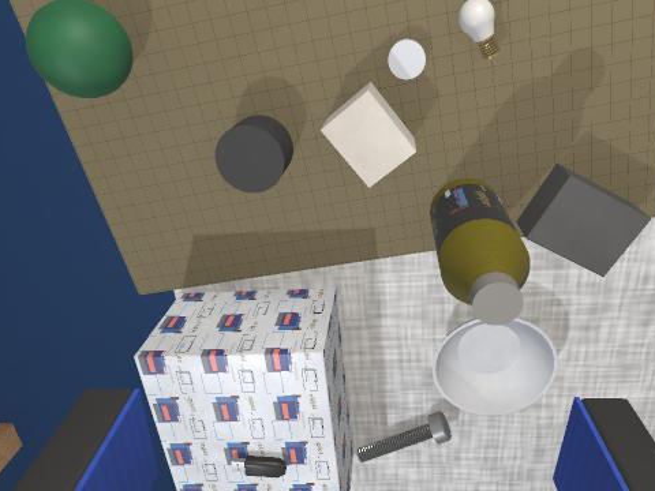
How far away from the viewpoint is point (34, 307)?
1.456 metres

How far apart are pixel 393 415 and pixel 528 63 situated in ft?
1.209

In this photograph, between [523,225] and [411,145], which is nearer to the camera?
[411,145]

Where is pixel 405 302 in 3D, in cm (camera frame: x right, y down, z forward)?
(7.5, 5.4, 47.4)

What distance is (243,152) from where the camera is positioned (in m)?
0.388

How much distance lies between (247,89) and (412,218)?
0.173 meters

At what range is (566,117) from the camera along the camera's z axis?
1.263 ft

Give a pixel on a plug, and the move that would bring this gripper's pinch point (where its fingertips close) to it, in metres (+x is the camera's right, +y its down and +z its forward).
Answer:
(259,465), offset (-0.062, 0.151, 0.340)

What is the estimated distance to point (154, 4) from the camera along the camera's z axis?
1.275ft

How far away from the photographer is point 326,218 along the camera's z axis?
17.58 inches

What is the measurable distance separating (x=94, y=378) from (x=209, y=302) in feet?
4.137

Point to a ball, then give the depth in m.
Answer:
(79,48), 0.347 m

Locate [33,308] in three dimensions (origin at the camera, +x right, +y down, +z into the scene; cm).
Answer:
(-80.6, 17.5, 145.9)

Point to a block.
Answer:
(369, 135)

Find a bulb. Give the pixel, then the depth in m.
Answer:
[479, 26], 0.345 m

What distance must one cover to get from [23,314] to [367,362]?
1.305 metres

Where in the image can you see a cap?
(407, 59)

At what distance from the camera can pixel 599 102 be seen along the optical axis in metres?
0.377

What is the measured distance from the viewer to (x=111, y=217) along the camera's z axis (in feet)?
1.545

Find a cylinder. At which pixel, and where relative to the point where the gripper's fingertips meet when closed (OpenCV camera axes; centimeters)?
[254, 153], offset (-6.0, -10.5, 29.4)

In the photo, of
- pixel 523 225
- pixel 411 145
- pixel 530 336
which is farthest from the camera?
pixel 530 336

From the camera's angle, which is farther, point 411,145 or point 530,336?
point 530,336

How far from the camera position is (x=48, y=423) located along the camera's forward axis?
164.8cm
